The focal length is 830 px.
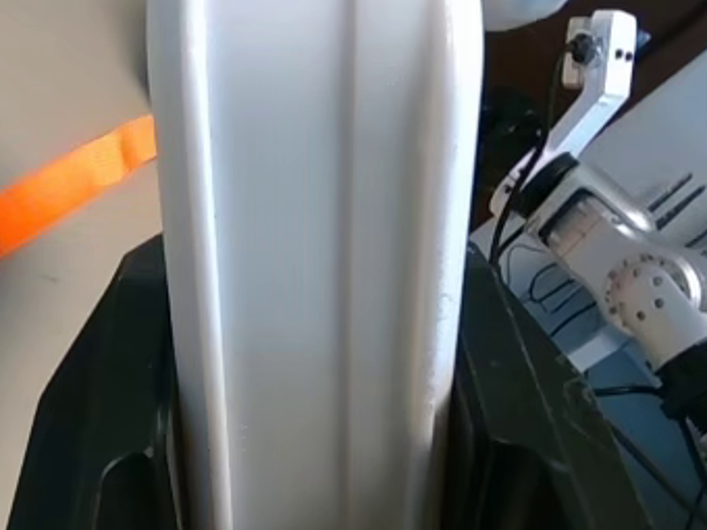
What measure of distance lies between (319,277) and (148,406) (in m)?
0.02

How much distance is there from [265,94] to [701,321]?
1.564 feet

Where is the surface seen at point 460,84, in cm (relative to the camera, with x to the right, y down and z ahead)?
(0.9, -1.6, 7.5)

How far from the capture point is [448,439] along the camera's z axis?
0.09 metres

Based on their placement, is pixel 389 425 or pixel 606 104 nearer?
pixel 389 425

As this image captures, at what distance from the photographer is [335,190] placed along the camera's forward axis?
77 mm

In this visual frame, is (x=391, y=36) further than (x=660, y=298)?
No

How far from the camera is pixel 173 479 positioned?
3.30 inches

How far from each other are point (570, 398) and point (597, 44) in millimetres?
466

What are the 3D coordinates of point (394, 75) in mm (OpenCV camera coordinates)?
(4, -17, 73)

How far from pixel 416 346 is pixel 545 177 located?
0.49m

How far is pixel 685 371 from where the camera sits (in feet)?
1.65

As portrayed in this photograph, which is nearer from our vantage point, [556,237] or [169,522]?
[169,522]

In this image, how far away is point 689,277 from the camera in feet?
1.67

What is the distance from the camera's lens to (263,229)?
3.06 inches

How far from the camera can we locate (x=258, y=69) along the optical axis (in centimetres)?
7.1

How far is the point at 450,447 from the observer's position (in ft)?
0.30

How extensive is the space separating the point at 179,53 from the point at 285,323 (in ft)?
0.09

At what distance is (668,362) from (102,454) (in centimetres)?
48.0

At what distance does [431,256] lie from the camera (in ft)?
0.27

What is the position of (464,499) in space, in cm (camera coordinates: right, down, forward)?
(1.1, 2.4, 8.8)
